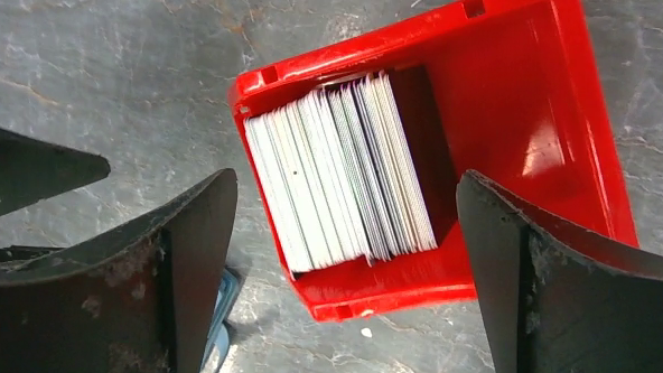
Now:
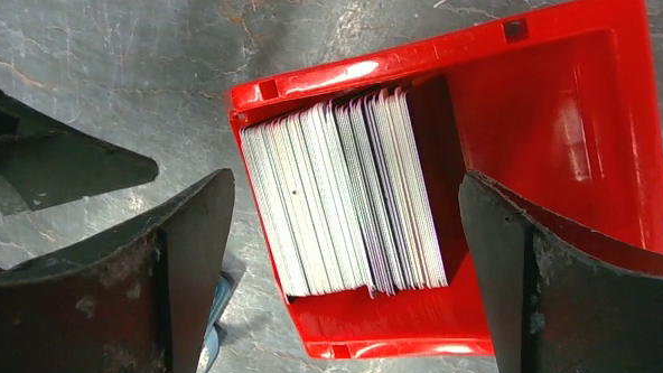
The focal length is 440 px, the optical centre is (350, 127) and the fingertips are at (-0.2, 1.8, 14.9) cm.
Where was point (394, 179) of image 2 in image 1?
[384, 154]
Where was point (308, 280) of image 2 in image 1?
[311, 255]
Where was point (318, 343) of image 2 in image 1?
[322, 306]
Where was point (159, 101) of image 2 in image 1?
[167, 110]
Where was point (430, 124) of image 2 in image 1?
[413, 105]
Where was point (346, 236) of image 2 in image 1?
[344, 211]
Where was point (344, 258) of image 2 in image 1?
[343, 231]
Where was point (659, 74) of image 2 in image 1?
[608, 51]
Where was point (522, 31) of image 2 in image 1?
[479, 8]
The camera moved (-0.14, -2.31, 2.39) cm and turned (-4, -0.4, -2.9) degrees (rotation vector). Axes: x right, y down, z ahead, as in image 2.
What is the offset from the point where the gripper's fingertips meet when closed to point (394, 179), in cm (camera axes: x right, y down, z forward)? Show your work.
In image 1: (384, 154)
Lens distortion: small
With the camera's turn undone = (384, 154) rotated by (4, 0.4, 2.9) degrees = (386, 125)
Parallax in y = 125 - 179 = -54 px
Pixels from centre = 125 - 127 = -2 px
Depth = (focal length * move down - pixels from centre * move ahead) / parallax = (440 * (-2.31) - (-2) * 2.39) / (-54) = (-1016.4 - (-4.78)) / (-54) = -1011.62 / (-54) = 18.7 cm
Right of the camera = (x - centre x) * depth / focal length = (394 - 350) * 18.7 / 440 = 1.9 cm
Down from the camera = (y - centre y) * depth / focal length = (179 - 127) * 18.7 / 440 = 2.2 cm
Offset = (right, down, depth) - fingertips = (1.9, 2.2, 18.7) - (-0.2, 1.8, 14.9) = (2.1, 0.4, 3.8) cm
Between the fingers? no
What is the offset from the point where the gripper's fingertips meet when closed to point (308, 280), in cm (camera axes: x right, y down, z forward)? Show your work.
In image 1: (311, 255)
Lens distortion: small
With the camera's turn undone = (311, 255) rotated by (4, 0.4, 2.9) degrees = (309, 220)
Parallax in y = 220 - 280 = -60 px
Pixels from centre = 220 - 127 = 93 px
Depth = (focal length * move down - pixels from centre * move ahead) / parallax = (440 * (-2.31) - 93 * 2.39) / (-60) = (-1016.4 - 222.27) / (-60) = -1238.67 / (-60) = 20.6 cm
Right of the camera = (x - centre x) * depth / focal length = (308 - 350) * 20.6 / 440 = -2.0 cm
Down from the camera = (y - centre y) * depth / focal length = (280 - 127) * 20.6 / 440 = 7.2 cm
Offset = (right, down, depth) - fingertips = (-2.0, 7.2, 20.6) - (-0.2, 1.8, 14.9) = (-1.8, 5.4, 5.7) cm
Between the fingers? no
